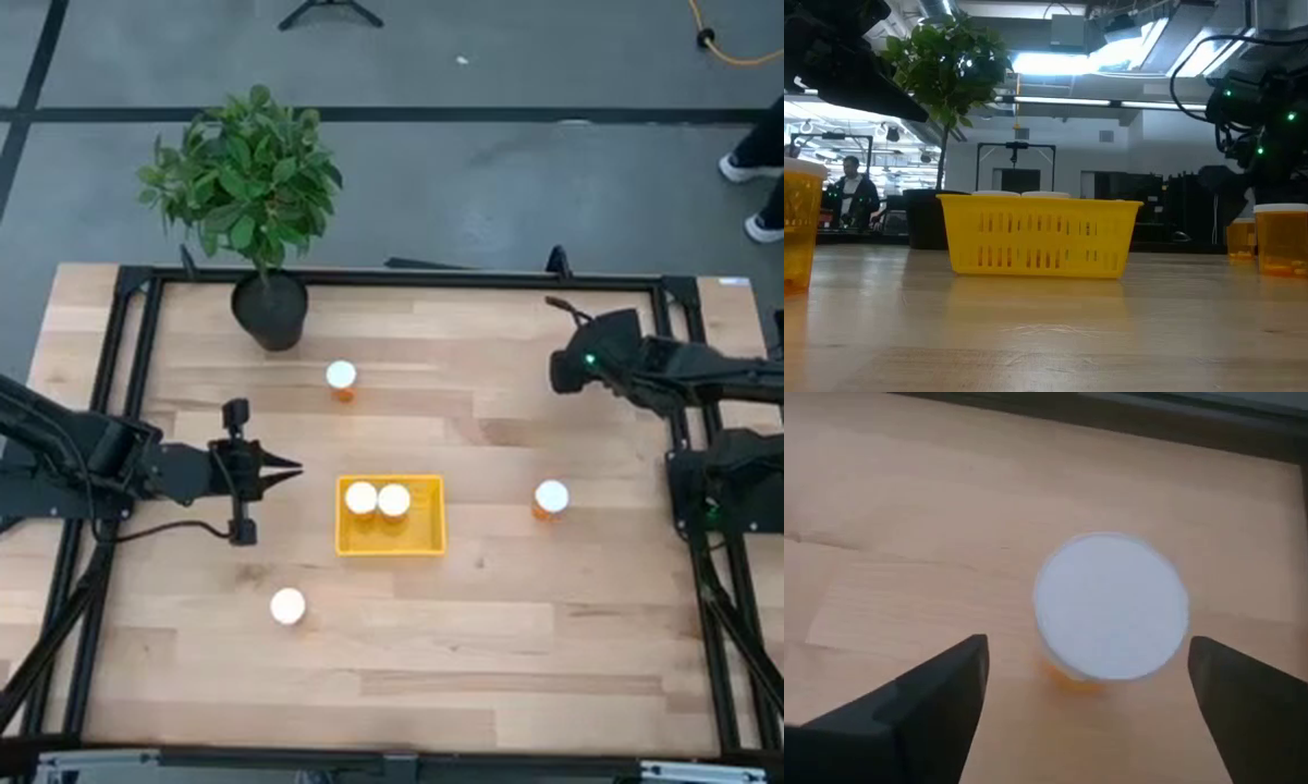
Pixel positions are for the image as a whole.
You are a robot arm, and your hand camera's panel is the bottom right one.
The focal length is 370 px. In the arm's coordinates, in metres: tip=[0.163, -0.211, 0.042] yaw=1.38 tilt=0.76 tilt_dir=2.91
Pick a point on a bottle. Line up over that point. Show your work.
Bottle: pixel (1112, 606)
Where the gripper would land: (1091, 660)
Gap right in the image: about 0.006 m
Gap up in the image: about 0.016 m
Image right, in the arm's axes = (cos(yaw), sin(yaw)) = (cos(1.38), sin(1.38)) = (0.190, 0.982)
Image up, in the arm's axes = (-sin(yaw), cos(yaw)) = (-0.982, 0.190)
Move = gap right * image right + gap up * image up = 0.006 * (0.190, 0.982) + 0.016 * (-0.982, 0.190) = (-0.015, 0.009) m
Target = tip + move = (0.163, -0.211) + (-0.015, 0.009) = (0.148, -0.202) m
Distance to move = sqrt((-0.015)^2 + 0.009^2) = 0.017 m
Lined up to begin with (within 0.02 m)? 0.017 < 0.02, so yes
